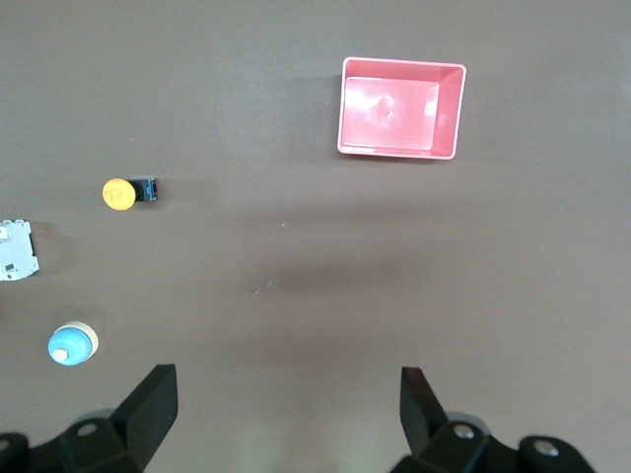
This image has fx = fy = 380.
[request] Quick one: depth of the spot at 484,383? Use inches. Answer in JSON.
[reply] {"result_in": 24.4}
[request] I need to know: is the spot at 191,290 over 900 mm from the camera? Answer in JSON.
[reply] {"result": false}
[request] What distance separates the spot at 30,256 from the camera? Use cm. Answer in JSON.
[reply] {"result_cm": 54.7}
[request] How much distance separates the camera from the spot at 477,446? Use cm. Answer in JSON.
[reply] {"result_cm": 9.9}
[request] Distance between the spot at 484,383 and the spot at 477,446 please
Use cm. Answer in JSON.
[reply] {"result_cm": 60.0}
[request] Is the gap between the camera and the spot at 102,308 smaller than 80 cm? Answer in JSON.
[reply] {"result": true}
